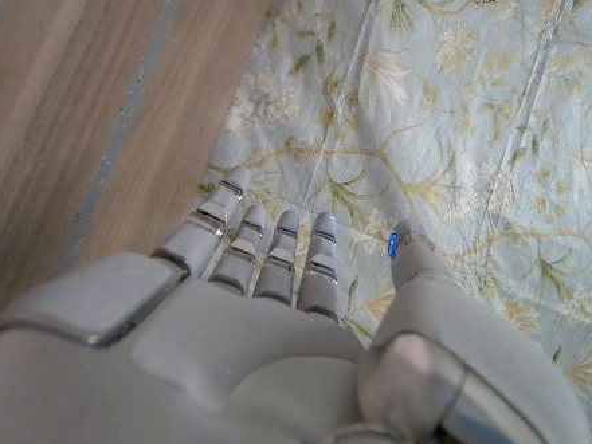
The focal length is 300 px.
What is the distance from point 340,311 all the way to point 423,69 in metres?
0.420

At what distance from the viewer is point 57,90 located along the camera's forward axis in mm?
167

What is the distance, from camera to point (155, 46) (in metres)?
0.240

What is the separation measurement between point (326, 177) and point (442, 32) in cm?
31.1

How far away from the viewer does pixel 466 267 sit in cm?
54.3

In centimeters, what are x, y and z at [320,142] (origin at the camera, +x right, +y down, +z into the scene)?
(4.2, -12.6, 51.7)

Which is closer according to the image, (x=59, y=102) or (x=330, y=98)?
(x=59, y=102)

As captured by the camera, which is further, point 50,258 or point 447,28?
point 447,28

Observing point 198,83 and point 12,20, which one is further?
point 198,83

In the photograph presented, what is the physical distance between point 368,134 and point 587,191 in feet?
1.458

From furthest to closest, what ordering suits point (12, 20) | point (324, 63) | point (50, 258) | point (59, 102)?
point (324, 63) → point (50, 258) → point (59, 102) → point (12, 20)

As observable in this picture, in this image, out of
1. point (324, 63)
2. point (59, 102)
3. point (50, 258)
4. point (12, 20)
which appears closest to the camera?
point (12, 20)

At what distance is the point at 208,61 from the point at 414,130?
1.158 feet

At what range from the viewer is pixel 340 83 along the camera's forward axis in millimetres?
512

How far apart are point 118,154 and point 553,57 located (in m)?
0.729

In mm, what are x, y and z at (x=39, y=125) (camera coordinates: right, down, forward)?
(-138, -48, 164)

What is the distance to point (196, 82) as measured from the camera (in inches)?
13.46

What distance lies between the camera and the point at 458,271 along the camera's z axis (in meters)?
0.540

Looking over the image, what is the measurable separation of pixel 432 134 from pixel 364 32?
199 mm

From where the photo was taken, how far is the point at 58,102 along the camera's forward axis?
0.170 m

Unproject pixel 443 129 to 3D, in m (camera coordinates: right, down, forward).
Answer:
(0.264, -0.152, 0.532)

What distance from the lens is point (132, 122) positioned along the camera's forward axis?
246 millimetres

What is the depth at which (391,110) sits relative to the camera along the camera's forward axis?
51.5cm
